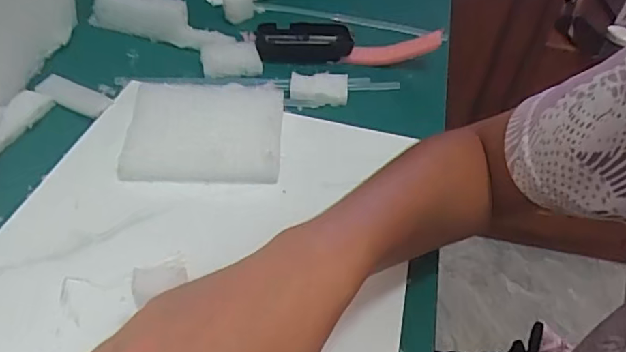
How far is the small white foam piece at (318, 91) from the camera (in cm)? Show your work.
Edge pixels: (289, 87), (348, 91)
True size: about 6.1 cm
Apparent size = sqrt((348 - 289)^2 + (91 - 87)^2) = 59 px
Focal length: about 520 px
Distance from the camera = focal length * true size / apparent size = 520 * 6.1 / 59 = 53.8 cm
